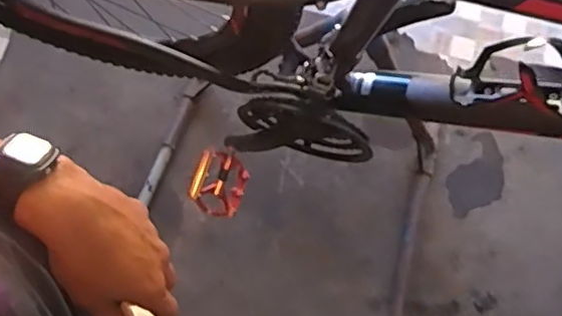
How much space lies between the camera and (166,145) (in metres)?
1.60

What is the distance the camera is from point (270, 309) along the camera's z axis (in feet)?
5.11

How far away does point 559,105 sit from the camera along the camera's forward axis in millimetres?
636

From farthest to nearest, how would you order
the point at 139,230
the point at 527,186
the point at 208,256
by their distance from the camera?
the point at 527,186 > the point at 208,256 > the point at 139,230

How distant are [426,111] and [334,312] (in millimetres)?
943

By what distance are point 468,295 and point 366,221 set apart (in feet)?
1.14

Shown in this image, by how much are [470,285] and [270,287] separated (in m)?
0.54

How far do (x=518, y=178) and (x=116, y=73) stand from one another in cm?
116.4

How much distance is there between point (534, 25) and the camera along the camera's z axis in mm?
1781

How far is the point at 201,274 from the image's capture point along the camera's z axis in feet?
5.05

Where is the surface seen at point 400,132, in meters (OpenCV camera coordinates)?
(0.336, -0.071, 1.736)

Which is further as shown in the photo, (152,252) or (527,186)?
(527,186)

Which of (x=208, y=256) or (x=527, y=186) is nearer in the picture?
(x=208, y=256)

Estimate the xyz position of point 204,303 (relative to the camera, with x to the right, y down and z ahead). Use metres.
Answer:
(-0.195, 0.369, 1.533)

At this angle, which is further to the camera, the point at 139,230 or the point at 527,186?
the point at 527,186

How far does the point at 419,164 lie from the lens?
5.525ft

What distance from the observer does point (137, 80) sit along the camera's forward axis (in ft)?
5.40

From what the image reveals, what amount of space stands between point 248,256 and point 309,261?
0.520 ft

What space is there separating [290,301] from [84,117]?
750 mm

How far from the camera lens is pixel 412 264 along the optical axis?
1.62 meters

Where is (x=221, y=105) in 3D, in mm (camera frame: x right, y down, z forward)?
(-164, -143, 1661)

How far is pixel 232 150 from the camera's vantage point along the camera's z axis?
923 millimetres

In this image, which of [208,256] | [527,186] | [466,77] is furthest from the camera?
[527,186]
